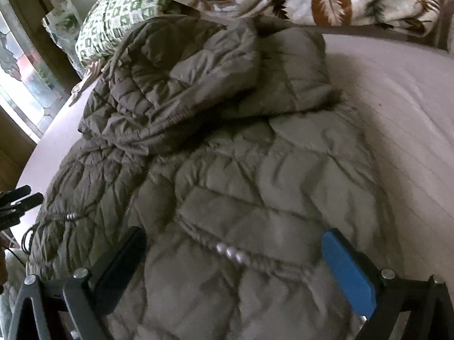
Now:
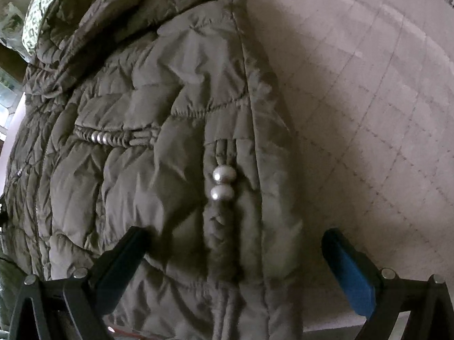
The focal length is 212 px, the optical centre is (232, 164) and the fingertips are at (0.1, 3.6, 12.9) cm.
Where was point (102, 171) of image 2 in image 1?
[237, 290]
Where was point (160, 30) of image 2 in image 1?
[276, 126]
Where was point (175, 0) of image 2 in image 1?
[296, 96]
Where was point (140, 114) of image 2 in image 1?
[293, 251]
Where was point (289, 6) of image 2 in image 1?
[387, 127]
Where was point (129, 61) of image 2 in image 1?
[250, 160]
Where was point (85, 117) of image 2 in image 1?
[201, 216]
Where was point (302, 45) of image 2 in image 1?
[401, 184]
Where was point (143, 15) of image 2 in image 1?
[261, 102]
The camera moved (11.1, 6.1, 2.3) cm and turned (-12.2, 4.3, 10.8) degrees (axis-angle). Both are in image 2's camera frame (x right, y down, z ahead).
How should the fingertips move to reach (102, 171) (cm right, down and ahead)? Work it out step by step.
In image 1: (237, 290)
Lens distortion: too large to triangulate
Estimated depth: about 14.2 cm
Right of the camera: about -10.0 cm
Down from the camera: about 0.5 cm
From the fingertips = (right, down, depth) - fingertips = (-10.0, 0.5, 14.2) - (0.1, 3.6, 12.9) = (-10.1, -3.1, 1.3) cm
Is that point where the fingertips would close? no
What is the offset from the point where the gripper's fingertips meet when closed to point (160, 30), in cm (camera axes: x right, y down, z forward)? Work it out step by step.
In image 1: (276, 126)
Lens distortion: too large to triangulate
Estimated depth: about 21.2 cm
Right of the camera: about -8.9 cm
Down from the camera: about -16.6 cm
From the fingertips = (right, down, depth) - fingertips = (-8.9, -16.6, 21.2) - (0.1, 3.6, 12.9) = (-9.0, -20.2, 8.3) cm
Is that point where the fingertips would close? no
